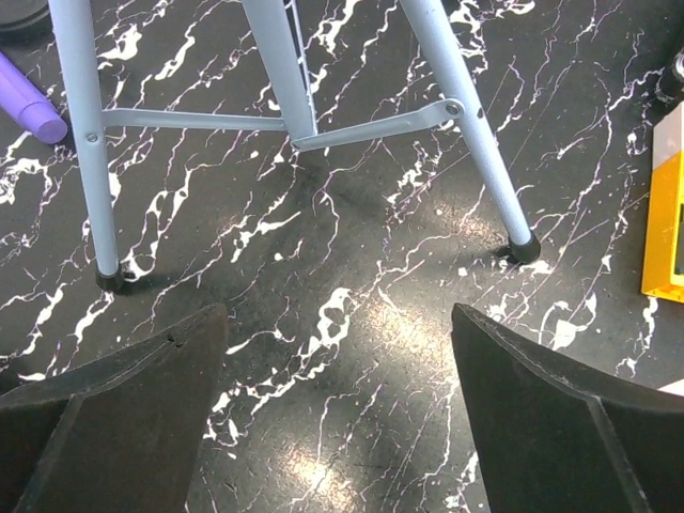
how much further forward from the fingertips to the purple microphone
Answer: 23.6 cm
The purple microphone - right of the hand or not? Reply YES or NO.
Answer: NO
